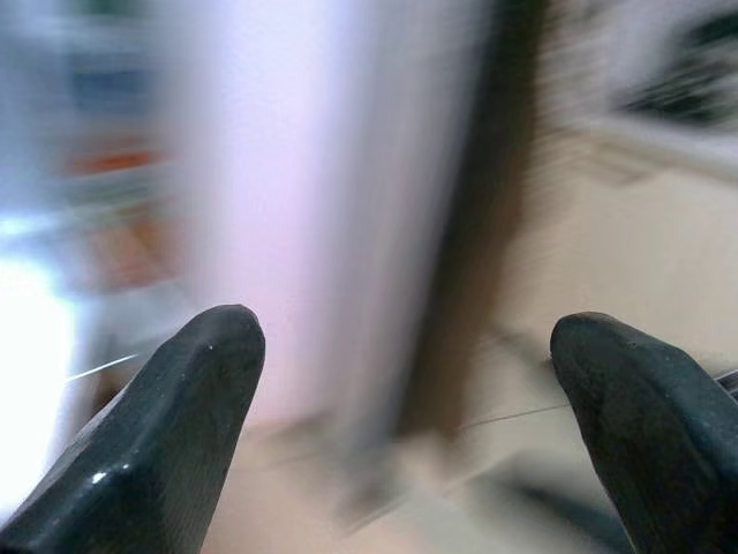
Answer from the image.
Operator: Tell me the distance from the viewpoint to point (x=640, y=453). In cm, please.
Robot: 7.0
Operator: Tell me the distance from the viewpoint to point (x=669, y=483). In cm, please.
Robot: 6.3
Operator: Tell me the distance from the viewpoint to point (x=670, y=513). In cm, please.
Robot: 6.4
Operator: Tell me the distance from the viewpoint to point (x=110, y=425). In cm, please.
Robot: 6.0
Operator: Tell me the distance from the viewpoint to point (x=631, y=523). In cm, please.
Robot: 7.5
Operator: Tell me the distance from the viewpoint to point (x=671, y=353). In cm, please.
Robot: 7.4
